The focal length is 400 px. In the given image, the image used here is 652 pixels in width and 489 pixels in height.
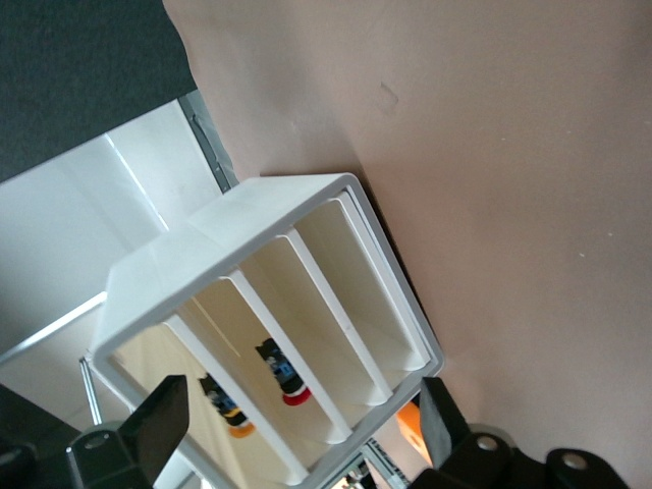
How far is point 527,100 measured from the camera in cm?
21.3

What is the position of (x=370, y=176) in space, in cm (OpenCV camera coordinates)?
(4.1, -7.2, 39.7)

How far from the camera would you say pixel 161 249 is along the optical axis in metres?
0.54

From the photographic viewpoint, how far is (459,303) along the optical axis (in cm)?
39.3

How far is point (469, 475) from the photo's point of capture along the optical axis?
9.2cm

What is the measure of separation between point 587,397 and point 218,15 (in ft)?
1.79

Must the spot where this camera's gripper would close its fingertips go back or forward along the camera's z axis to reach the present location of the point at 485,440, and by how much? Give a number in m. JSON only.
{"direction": "back", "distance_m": 0.060}

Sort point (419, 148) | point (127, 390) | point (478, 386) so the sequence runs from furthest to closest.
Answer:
point (478, 386) → point (127, 390) → point (419, 148)

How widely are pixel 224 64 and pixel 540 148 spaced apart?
454 millimetres

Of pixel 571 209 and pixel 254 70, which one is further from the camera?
pixel 254 70

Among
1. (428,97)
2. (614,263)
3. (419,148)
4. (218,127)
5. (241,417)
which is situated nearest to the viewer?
(614,263)

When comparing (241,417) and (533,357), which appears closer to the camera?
(533,357)

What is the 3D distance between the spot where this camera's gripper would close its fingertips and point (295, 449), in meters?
0.32

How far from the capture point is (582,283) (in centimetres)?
25.3

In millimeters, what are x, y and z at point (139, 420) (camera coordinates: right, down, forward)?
(-57, 52, 118)

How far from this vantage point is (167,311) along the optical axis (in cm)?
34.1

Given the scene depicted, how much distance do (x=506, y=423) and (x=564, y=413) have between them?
122mm

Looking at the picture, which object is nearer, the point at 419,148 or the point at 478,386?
the point at 419,148

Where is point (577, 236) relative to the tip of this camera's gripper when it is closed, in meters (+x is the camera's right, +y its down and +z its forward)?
(0.160, -0.069, 0.072)

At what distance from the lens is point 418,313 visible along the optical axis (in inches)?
18.49

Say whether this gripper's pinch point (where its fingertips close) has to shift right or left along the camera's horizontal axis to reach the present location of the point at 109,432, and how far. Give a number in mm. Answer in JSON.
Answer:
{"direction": "left", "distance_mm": 54}

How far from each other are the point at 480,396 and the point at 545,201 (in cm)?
32.1

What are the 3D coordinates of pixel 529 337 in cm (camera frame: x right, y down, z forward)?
(16.9, 7.5, 33.2)

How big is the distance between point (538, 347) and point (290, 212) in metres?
0.25

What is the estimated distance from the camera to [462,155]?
27.7 centimetres

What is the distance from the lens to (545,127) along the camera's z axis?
21.3 cm

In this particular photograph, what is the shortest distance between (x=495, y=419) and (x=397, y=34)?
0.44 meters
